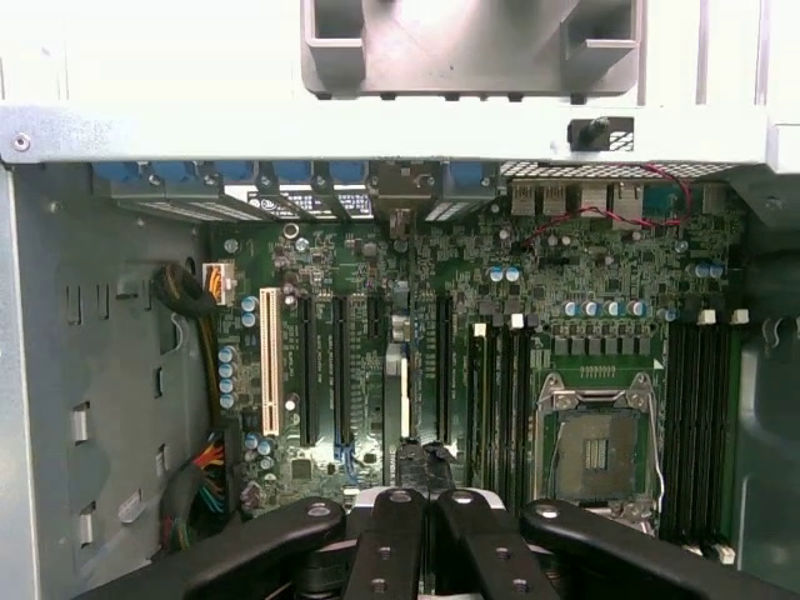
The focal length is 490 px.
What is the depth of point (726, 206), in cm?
29.6
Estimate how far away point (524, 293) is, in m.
0.296
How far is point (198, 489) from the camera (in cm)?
25.0
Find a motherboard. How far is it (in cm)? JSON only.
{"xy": [498, 334], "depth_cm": 28.7}
